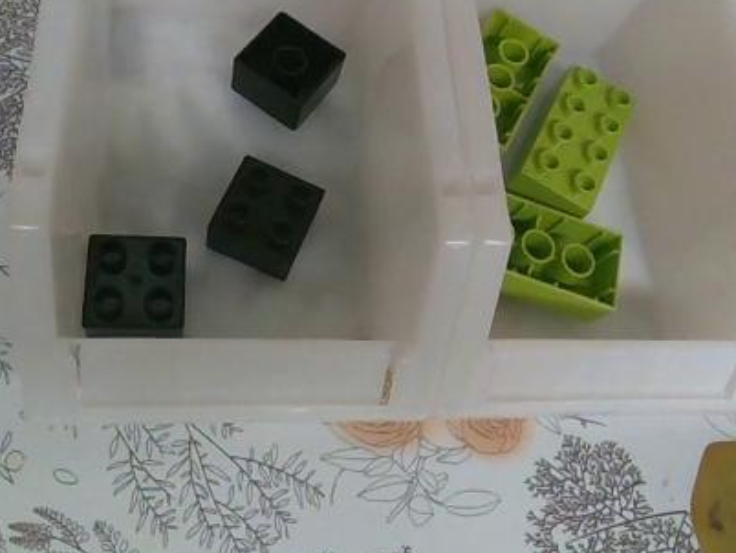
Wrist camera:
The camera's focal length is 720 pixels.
(1) closest to cam between point [592, 229] and the tray wall located at [445, 151]?
Solution: the tray wall located at [445, 151]
(2) camera to point [160, 530] distance pls
Solution: 0.225 m
(3) What's the camera's distance to point [396, 136]?
Solution: 0.234 m
